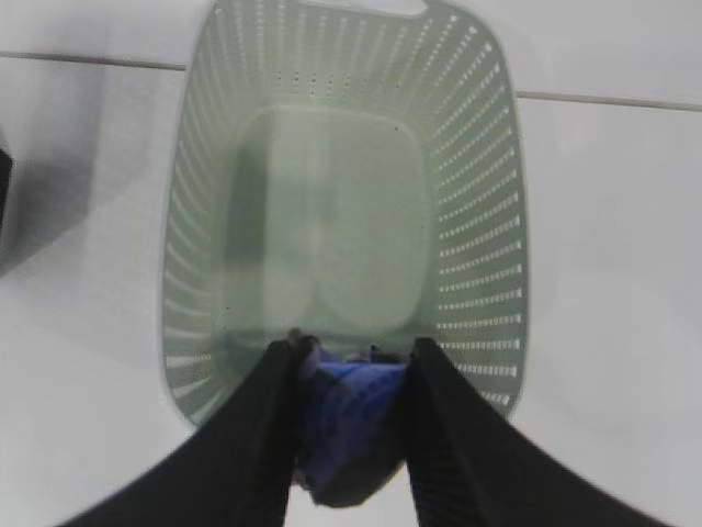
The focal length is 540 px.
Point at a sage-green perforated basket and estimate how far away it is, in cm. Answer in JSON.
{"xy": [484, 220], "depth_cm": 27.7}
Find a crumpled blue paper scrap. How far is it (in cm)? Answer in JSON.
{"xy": [350, 424], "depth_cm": 9.9}
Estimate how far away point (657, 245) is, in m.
0.351
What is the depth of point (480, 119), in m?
0.285
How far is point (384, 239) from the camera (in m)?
0.321
